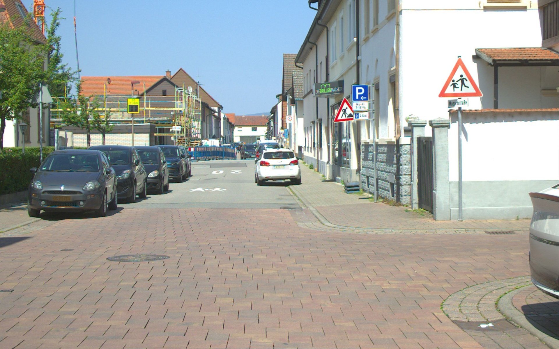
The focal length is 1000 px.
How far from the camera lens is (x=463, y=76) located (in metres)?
18.4

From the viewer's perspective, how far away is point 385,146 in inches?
1077

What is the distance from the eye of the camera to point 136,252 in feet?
45.2

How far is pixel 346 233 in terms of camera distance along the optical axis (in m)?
17.1

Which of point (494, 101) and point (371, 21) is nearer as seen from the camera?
point (494, 101)

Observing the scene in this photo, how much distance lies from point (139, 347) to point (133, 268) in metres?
4.48

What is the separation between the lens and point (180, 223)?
19485mm

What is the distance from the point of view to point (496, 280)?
1119 centimetres

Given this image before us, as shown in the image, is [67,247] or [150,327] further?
[67,247]

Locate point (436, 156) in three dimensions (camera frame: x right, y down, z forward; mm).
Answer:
(3252, -283, 20387)

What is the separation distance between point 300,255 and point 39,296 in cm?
394

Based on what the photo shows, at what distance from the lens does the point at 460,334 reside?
8.40m

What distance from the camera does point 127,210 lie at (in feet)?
78.6

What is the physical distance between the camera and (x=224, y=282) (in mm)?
10963

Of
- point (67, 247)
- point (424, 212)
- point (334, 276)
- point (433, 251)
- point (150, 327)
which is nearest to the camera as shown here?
point (150, 327)

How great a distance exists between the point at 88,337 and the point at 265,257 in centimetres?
506

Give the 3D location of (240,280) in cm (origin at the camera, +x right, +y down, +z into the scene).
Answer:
(-41, 121, 1107)

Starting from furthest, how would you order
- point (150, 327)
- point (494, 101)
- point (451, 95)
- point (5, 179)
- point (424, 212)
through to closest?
point (5, 179) → point (494, 101) → point (424, 212) → point (451, 95) → point (150, 327)

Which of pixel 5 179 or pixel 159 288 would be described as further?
pixel 5 179

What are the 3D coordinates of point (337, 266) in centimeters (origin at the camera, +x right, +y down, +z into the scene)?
(73, 116, 1216)

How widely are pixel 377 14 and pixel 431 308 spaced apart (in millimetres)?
21217

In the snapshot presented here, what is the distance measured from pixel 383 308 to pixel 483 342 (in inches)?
65.0

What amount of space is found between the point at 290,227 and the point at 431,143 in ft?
13.6
